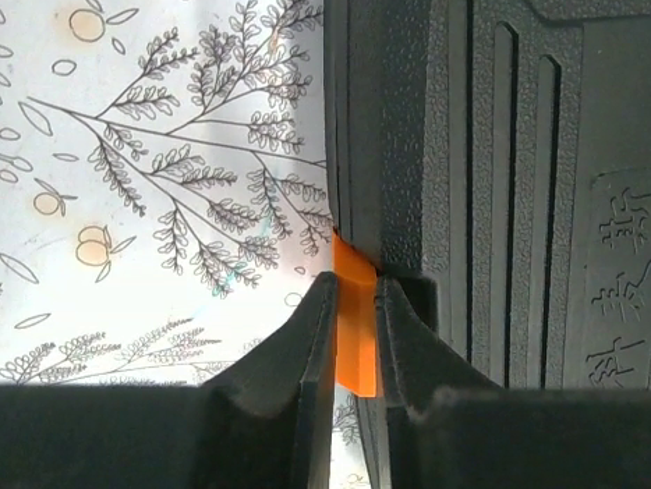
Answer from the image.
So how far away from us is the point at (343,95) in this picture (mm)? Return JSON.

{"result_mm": 134}

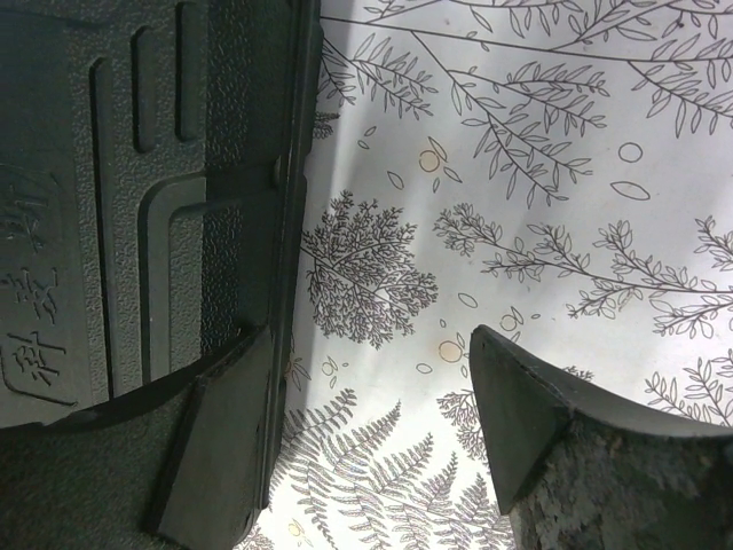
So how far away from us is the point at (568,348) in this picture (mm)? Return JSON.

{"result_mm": 156}

